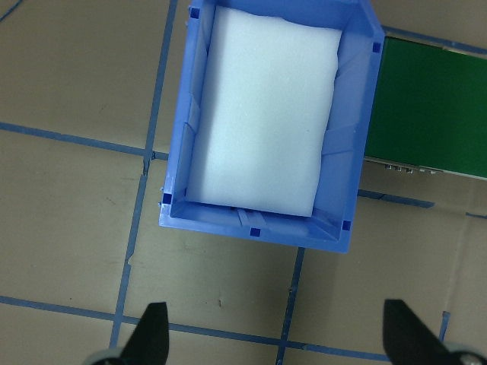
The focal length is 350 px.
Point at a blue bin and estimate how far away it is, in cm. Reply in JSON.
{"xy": [327, 230], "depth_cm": 40.4}
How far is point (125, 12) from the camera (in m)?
0.48
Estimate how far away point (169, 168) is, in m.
0.35
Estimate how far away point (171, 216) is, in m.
0.36
